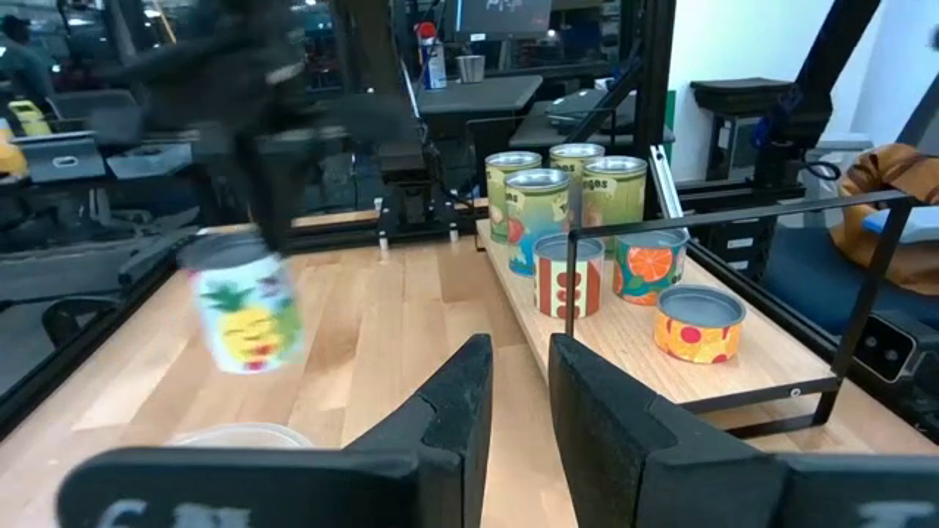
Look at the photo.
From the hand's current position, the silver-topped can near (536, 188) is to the right.
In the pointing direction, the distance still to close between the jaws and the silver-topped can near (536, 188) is 36 cm.
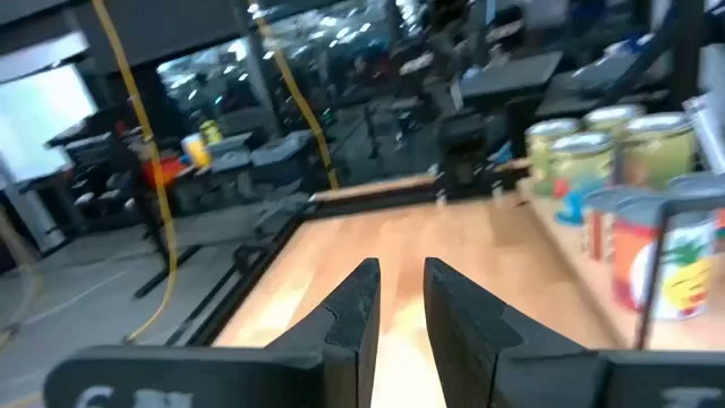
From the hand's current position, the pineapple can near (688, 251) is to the right.
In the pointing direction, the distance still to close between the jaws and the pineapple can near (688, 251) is 14 cm.
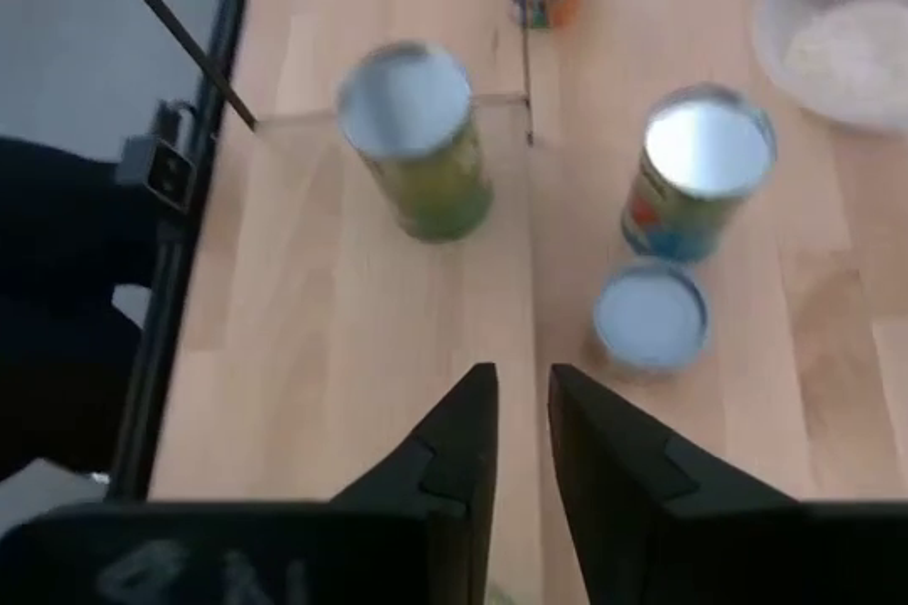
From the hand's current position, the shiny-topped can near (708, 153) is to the right.
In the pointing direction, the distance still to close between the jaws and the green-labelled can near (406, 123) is 18 cm.
